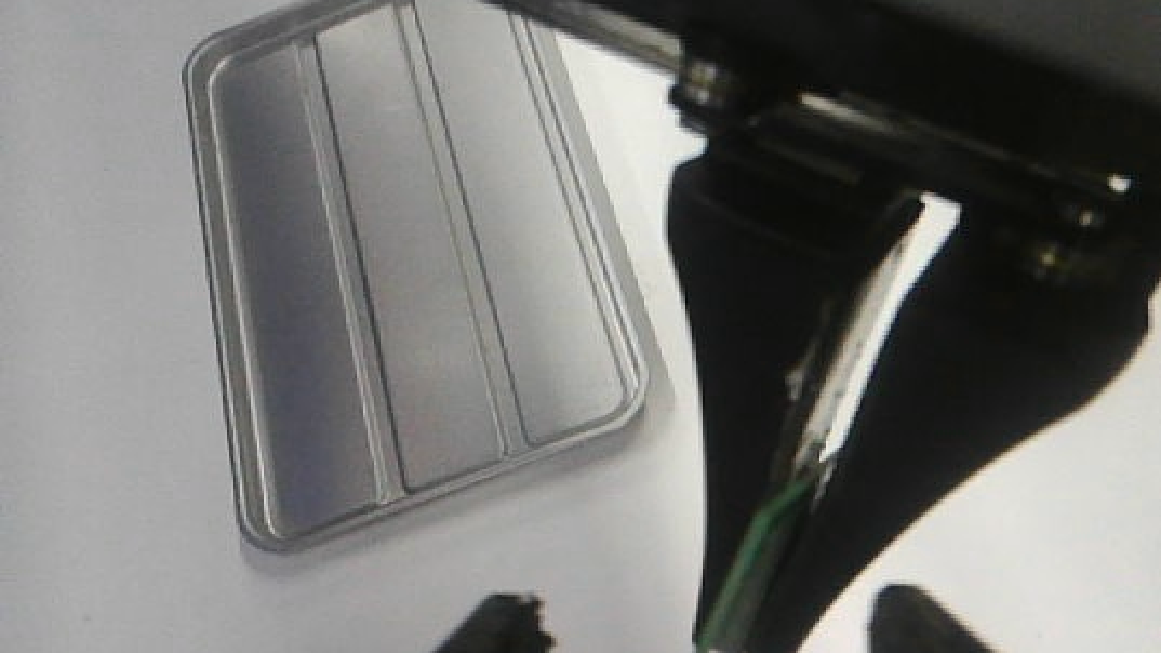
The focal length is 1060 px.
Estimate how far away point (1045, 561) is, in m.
0.31
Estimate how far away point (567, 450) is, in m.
0.35
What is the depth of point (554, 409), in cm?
35.7
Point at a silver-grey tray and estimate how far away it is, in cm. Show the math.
Pixel: (416, 254)
Edge pixels: (213, 301), (597, 176)
Apparent span = sqrt((597 - 213)^2 + (301 - 176)^2) = 404 px
Real span ≈ 14.9 cm
Distance = focal length * real span / apparent span = 1060 * 14.9 / 404 = 39.1 cm
